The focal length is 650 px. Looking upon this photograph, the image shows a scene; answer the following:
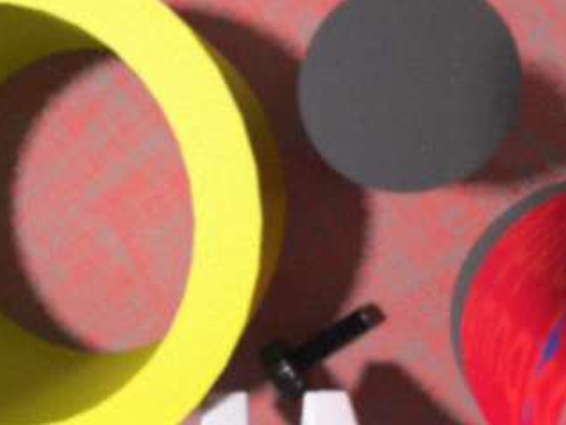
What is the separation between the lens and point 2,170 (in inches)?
6.24

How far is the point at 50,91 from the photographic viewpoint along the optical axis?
15.6cm

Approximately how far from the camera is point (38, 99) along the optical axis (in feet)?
0.512

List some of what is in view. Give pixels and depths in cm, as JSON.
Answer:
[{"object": "cylinder", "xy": [409, 84], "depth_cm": 8.5}, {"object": "bolt", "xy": [311, 352], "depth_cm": 14.6}]

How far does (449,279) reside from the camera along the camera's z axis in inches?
5.96

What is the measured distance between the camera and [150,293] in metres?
0.158

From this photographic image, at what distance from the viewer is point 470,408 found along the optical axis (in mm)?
153

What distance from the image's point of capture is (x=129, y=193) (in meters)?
0.156
